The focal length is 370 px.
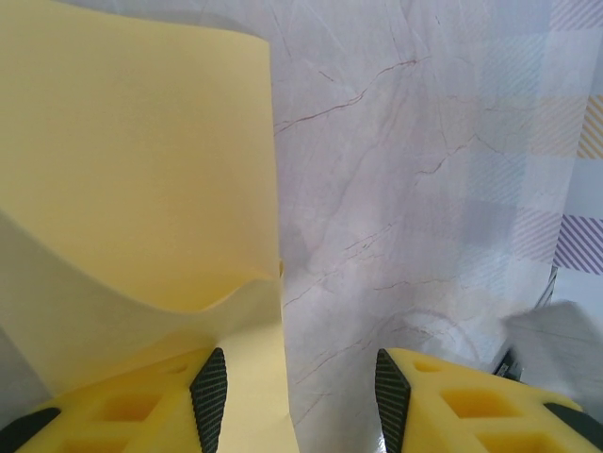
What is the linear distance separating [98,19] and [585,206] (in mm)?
673

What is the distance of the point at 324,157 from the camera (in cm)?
11.2

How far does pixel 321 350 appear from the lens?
0.133 meters

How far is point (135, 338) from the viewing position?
78 millimetres

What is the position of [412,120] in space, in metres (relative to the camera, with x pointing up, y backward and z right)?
(0.043, -0.147, 0.046)

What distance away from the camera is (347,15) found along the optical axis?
106 mm

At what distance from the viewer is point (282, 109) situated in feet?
0.313

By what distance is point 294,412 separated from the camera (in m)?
0.128

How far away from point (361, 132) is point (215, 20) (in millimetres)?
61

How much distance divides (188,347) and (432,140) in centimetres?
13.3

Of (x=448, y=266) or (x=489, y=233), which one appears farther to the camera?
(x=489, y=233)

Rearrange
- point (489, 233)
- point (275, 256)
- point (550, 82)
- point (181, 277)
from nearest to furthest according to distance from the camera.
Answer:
point (181, 277) < point (275, 256) < point (489, 233) < point (550, 82)

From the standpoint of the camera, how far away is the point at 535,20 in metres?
0.238

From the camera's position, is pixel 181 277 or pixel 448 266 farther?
pixel 448 266

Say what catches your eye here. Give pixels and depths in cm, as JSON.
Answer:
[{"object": "paper", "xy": [133, 170], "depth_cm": 7.1}]

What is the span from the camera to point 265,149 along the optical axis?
0.094 metres

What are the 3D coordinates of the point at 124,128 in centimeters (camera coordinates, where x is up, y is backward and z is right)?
(1.8, -6.8, -3.2)

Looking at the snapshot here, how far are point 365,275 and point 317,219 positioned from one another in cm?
4.1
